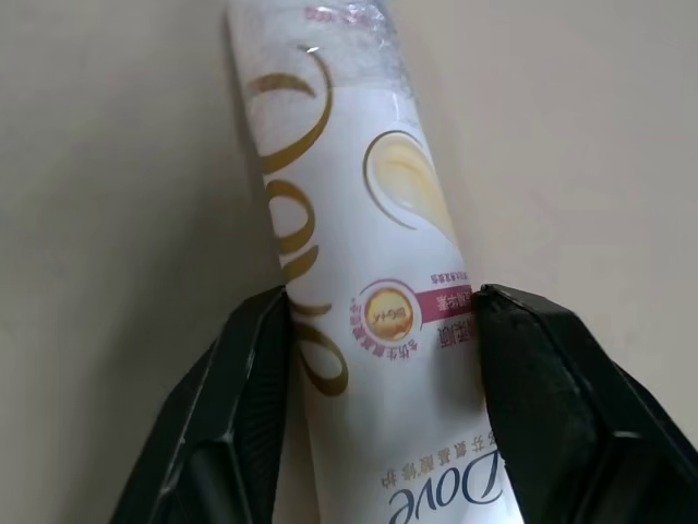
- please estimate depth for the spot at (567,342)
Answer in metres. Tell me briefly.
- Roughly 0.067 meters.
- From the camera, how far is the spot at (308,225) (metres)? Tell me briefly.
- Looks like 0.090 meters.
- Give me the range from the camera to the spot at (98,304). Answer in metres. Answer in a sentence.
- I'd say 0.091 meters.
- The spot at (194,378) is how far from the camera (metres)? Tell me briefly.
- 0.066 meters or so.
